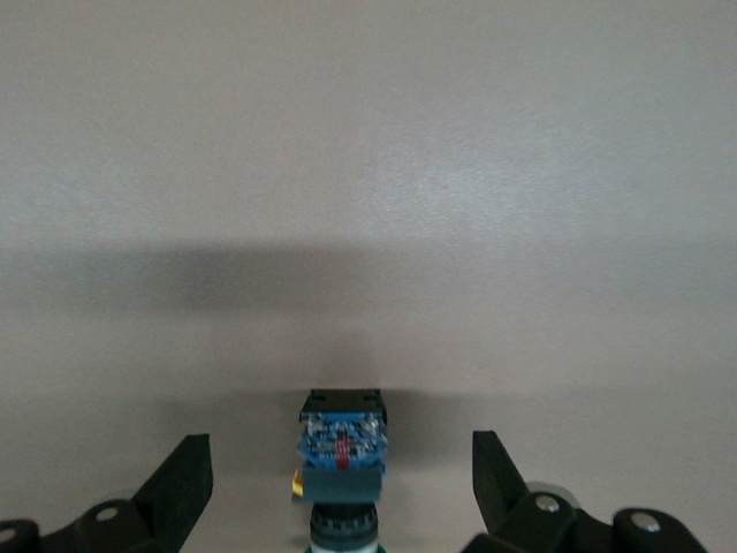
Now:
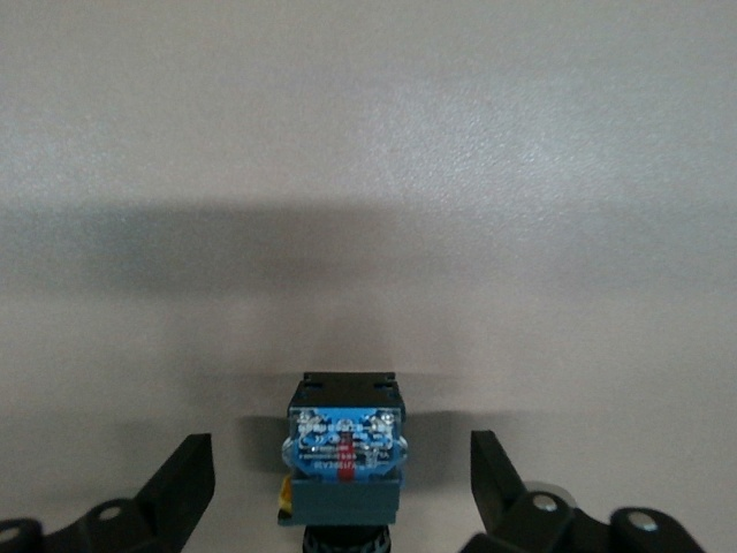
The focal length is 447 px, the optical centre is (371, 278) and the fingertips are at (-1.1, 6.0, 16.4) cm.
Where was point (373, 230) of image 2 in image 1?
[369, 270]
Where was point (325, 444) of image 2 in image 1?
[327, 440]
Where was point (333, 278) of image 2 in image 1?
[333, 310]
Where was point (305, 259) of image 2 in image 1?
[309, 295]
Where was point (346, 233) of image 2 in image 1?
[345, 273]
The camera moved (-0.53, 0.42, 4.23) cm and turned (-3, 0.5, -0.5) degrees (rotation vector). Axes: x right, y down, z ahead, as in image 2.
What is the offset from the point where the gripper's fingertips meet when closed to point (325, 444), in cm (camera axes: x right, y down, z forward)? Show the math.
In image 1: (327, 440)
Lens distortion: small
With the camera's turn undone = (327, 440) rotated by (3, -0.5, 0.5) degrees = (323, 414)
Shift in y = 414 - 444 = -30 px
Pixels from centre = 414 - 278 = 136 px
Depth = (focal length * move down - pixels from centre * move ahead) / shift = (447 * 0.42 - 136 * 4.23) / (-30) = (187.74 - 575.28) / (-30) = -387.54 / (-30) = 12.9 cm
Right of the camera = (x - centre x) * depth / focal length = (325 - 371) * 12.9 / 447 = -1.3 cm
Down from the camera = (y - centre y) * depth / focal length = (444 - 278) * 12.9 / 447 = 4.8 cm
Offset = (right, down, depth) - fingertips = (-1.3, 4.8, 12.9) - (-1.1, 6.0, 16.4) = (-0.2, -1.2, -3.5) cm
Between the fingers? maybe
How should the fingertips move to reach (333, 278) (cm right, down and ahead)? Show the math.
In image 1: (333, 310)
Lens distortion: small
With the camera's turn undone = (333, 310) rotated by (3, -0.5, 0.5) degrees = (329, 286)
Shift in y = 286 - 278 = 8 px, too small to triangulate
Depth by eye ≈ 14.8 cm
Right of the camera = (x - centre x) * depth / focal length = (333 - 371) * 14.8 / 447 = -1.3 cm
Down from the camera = (y - centre y) * depth / focal length = (278 - 278) * 14.8 / 447 = 0.0 cm
Offset = (right, down, depth) - fingertips = (-1.3, 0.0, 14.8) - (-1.1, 6.0, 16.4) = (-0.2, -6.0, -1.6) cm
Between the fingers? no
